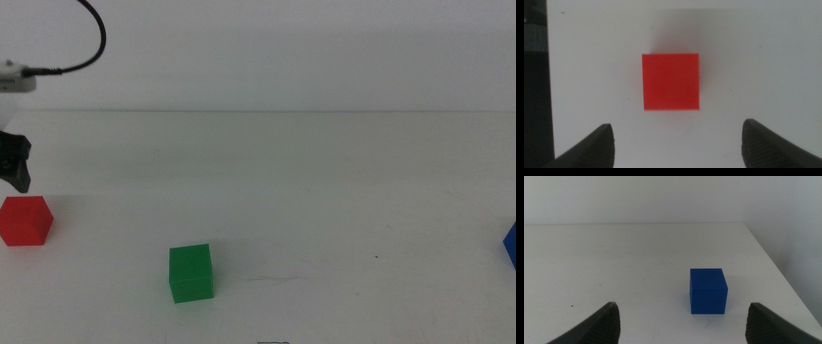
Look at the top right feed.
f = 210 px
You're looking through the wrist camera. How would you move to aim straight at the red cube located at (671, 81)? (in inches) 0.2 to the left and 0.3 up
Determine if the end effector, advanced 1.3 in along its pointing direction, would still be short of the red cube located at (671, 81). Yes
